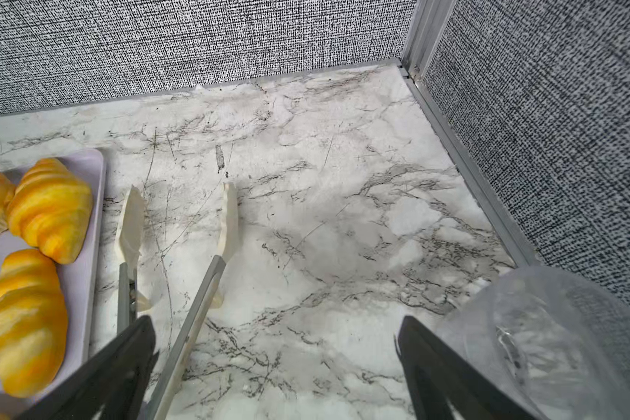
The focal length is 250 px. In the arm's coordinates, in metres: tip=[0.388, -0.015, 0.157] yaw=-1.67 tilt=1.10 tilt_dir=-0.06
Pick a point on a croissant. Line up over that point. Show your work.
Croissant: at (19, 330)
Spot straight below the gripper: (289, 359)
Gap right in the picture ≈ -0.221 m
Gap up in the picture ≈ 0.020 m
Picture right, in the arm's axes = (cos(yaw), sin(yaw)) = (cos(-1.67), sin(-1.67)) = (-0.099, -0.995)
Picture up, in the arm's axes = (-sin(yaw), cos(yaw)) = (0.995, -0.099)
Move = gap right × picture right + gap up × picture up = -0.221 × (-0.099, -0.995) + 0.020 × (0.995, -0.099) = (0.042, 0.218) m
Target = tip + move = (0.388, -0.015) + (0.042, 0.218) = (0.430, 0.203) m
Length of the move = √(0.042² + 0.218²) = 0.222 m
Already lined up (within 0.02 m)? 0.222 ≥ 0.02, so no
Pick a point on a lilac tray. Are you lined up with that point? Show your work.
Lilac tray: at (85, 168)
Spot straight below the gripper: (289, 359)
Gap right in the picture ≈ -0.267 m
Gap up in the picture ≈ 0.207 m
Picture right, in the arm's axes = (cos(yaw), sin(yaw)) = (cos(-1.67), sin(-1.67)) = (-0.099, -0.995)
Picture up, in the arm's axes = (-sin(yaw), cos(yaw)) = (0.995, -0.099)
Move = gap right × picture right + gap up × picture up = -0.267 × (-0.099, -0.995) + 0.207 × (0.995, -0.099) = (0.232, 0.245) m
Target = tip + move = (0.388, -0.015) + (0.232, 0.245) = (0.620, 0.230) m
Length of the move = √(0.232² + 0.245²) = 0.337 m
Lined up (within 0.02 m)? 0.337 ≥ 0.02, so no
